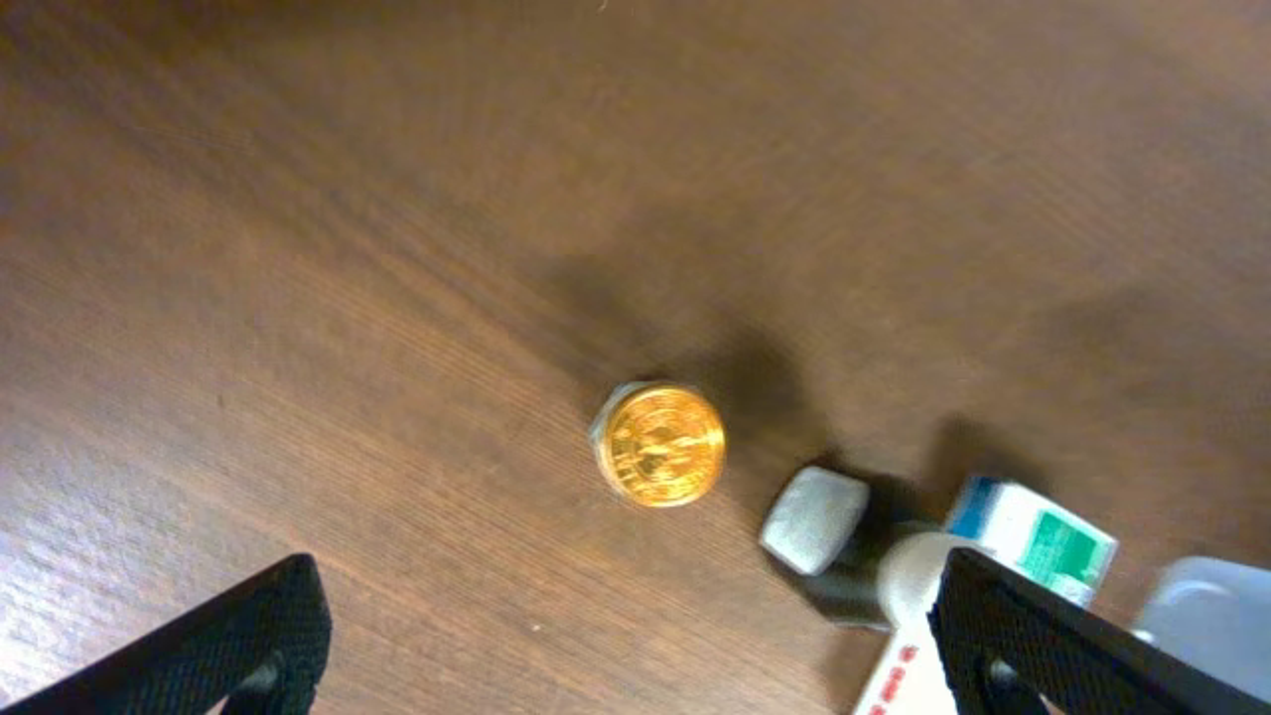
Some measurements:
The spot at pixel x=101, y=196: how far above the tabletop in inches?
0 inches
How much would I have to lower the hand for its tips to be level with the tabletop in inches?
6 inches
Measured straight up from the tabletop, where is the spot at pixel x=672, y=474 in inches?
2 inches
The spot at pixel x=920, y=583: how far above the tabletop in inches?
4 inches
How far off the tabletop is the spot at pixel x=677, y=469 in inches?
2 inches
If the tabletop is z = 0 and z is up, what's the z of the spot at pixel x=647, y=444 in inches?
2 inches
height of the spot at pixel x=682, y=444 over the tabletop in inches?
2 inches
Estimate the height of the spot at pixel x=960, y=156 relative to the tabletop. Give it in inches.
0 inches
